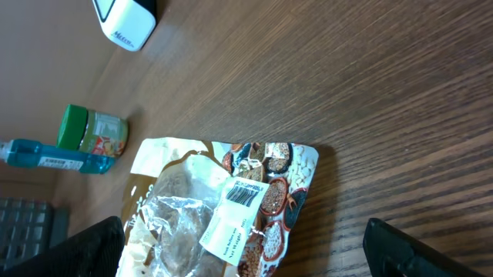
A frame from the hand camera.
In the pointing direction, the distance still to close between the jaws and the white label @ (225, 237) is 3.5 centimeters.
In the pointing direction, the distance still to close between the jaws and the small bottle @ (25, 153) is 24.3 centimeters.
Relative to the gripper, the white label @ (225, 237) is on the left.
For alignment with the small bottle @ (25, 153), the direction of travel is left.
